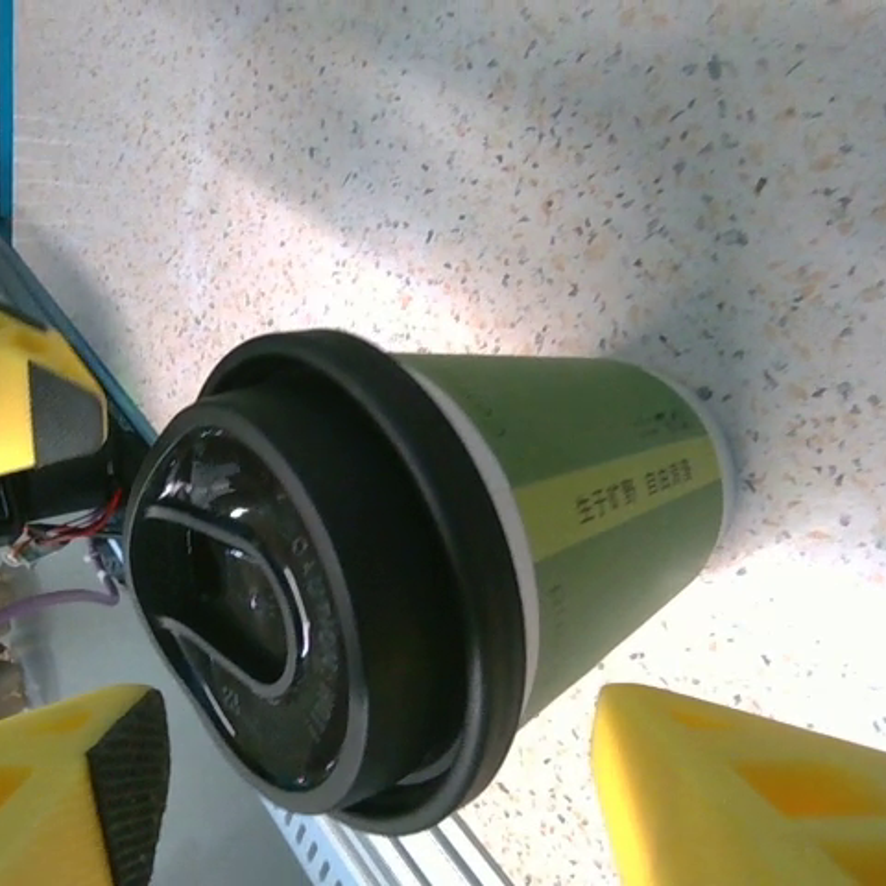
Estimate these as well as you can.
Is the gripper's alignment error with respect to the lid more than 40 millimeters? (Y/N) N.
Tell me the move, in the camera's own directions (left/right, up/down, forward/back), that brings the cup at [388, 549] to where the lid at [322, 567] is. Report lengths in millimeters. Left 9 millimeters, then down 3 millimeters, then forward 1 millimeter.
